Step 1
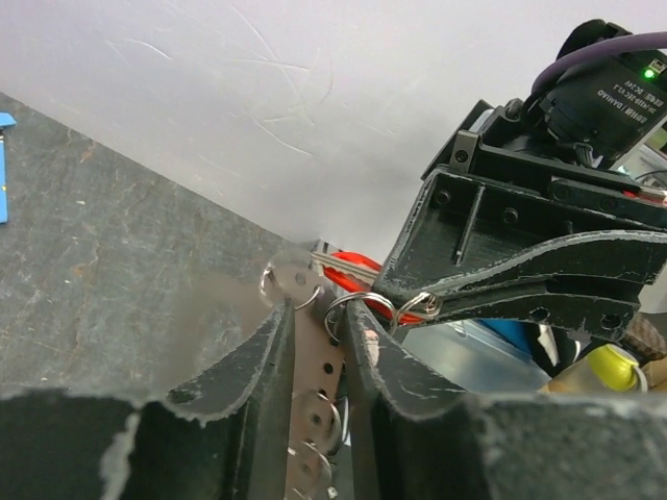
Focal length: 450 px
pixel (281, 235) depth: 803 millimeters
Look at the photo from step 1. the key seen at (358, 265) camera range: 175 millimeters
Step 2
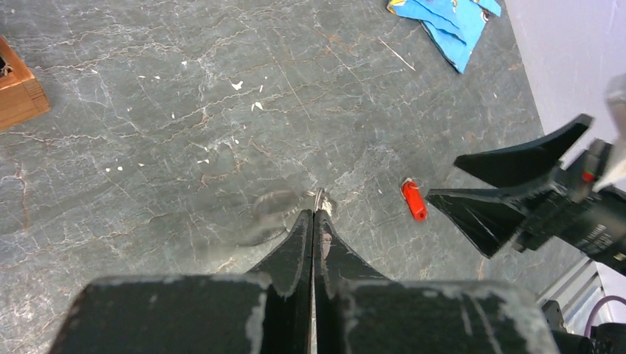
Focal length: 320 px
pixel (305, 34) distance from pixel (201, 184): 196 millimeters
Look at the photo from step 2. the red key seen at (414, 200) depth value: 373 millimeters
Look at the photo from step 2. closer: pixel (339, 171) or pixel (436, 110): Pixel (339, 171)
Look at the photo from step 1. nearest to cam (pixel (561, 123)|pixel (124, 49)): Pixel (561, 123)
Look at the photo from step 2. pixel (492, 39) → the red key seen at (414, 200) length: 390 millimeters
